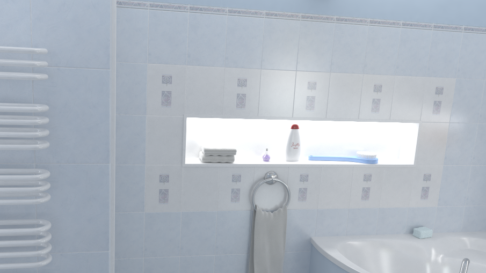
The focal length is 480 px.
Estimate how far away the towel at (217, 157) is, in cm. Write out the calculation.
Edge pixels: (199, 156), (234, 160)
Actual size ≈ 25.2 cm
Size in pixels = sqrt((234 - 199)^2 + (160 - 156)^2) = 35 px
Depth = focal length * actual size / size in pixels = 480 * 25.2 / 35 = 345.6 cm
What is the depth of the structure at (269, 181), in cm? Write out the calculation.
Edge pixels: (272, 171), (254, 211)
Actual size ≈ 31.7 cm
Size in pixels = sqrt((272 - 254)^2 + (211 - 171)^2) = 44 px
Depth = focal length * actual size / size in pixels = 480 * 31.7 / 44 = 345.8 cm
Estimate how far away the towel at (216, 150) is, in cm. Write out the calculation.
Edge pixels: (201, 149), (236, 149)
Actual size ≈ 25.1 cm
Size in pixels = 236 - 201 = 35 px
Depth = focal length * actual size / size in pixels = 480 * 25.1 / 35 = 344.2 cm
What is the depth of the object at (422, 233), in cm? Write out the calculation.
Edge pixels: (412, 232), (432, 232)
Actual size ≈ 15.5 cm
Size in pixels = 432 - 412 = 20 px
Depth = focal length * actual size / size in pixels = 480 * 15.5 / 20 = 372.0 cm
